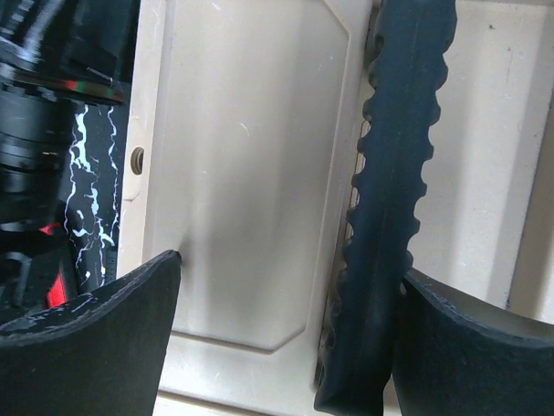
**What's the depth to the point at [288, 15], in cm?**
14

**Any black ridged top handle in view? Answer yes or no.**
Yes

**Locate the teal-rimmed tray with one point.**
Not visible

